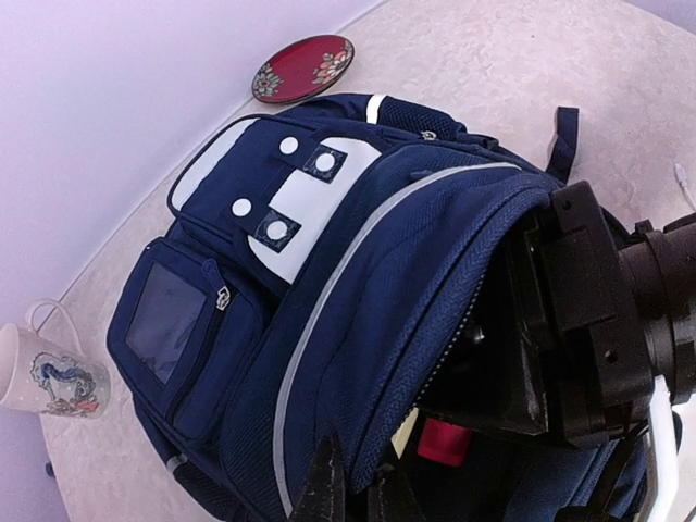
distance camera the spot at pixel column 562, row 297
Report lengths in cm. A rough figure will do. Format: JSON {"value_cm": 9}
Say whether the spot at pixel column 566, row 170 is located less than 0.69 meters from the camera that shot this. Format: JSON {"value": true}
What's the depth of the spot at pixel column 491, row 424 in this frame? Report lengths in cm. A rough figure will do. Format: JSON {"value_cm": 9}
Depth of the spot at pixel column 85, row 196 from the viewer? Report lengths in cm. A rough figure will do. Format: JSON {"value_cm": 48}
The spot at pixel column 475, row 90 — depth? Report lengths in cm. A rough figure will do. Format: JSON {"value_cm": 40}
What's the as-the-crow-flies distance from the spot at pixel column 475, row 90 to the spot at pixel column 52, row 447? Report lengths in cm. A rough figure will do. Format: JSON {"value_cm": 73}
